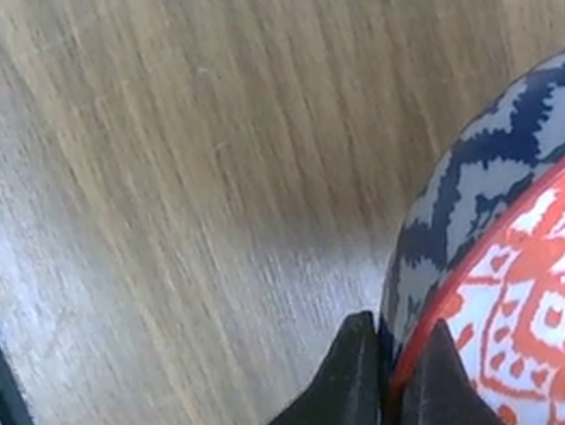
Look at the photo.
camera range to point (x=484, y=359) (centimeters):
16.8
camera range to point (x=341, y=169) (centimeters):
21.4
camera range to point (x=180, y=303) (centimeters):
21.7
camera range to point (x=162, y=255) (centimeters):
21.2
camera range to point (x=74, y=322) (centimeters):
21.3
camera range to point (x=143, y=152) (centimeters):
20.3
